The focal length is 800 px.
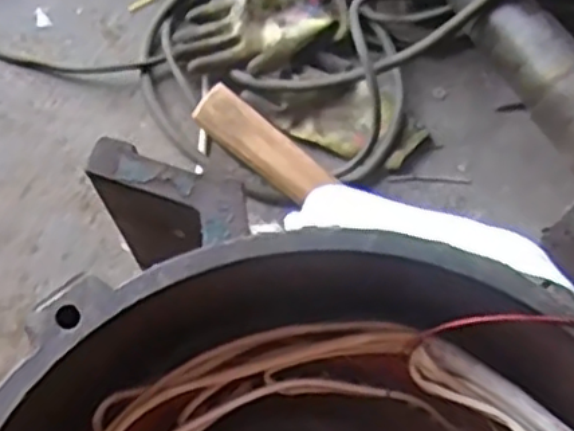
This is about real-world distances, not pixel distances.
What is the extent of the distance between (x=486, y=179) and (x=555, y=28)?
18.3 cm

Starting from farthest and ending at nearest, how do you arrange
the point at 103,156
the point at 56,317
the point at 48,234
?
1. the point at 48,234
2. the point at 103,156
3. the point at 56,317

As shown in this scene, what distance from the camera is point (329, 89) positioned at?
0.90 meters

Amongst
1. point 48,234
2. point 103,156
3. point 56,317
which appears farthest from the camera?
point 48,234

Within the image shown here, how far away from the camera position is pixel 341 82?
89.8cm

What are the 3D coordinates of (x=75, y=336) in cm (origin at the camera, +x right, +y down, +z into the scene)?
(-9.2, 5.2, 34.5)

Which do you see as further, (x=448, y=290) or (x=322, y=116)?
(x=322, y=116)

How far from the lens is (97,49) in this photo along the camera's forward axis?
0.92 metres

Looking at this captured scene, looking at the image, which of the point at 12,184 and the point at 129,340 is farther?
the point at 12,184

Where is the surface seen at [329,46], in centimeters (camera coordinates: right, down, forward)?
(4.8, -19.1, 91.5)

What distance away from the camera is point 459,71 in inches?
36.69

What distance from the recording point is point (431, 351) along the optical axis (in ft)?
1.34

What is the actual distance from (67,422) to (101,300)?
0.245 ft

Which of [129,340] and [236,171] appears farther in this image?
[236,171]

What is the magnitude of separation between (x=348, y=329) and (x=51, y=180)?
21.40 inches

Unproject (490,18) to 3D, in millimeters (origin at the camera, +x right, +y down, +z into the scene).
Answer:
(199, -193, 796)

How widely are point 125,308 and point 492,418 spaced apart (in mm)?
195

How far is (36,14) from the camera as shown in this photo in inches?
36.09

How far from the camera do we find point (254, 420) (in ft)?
2.40

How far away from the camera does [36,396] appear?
13.45 inches

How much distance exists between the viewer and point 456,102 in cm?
92.9

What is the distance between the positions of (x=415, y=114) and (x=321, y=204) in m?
0.56

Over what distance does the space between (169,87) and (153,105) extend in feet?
0.09
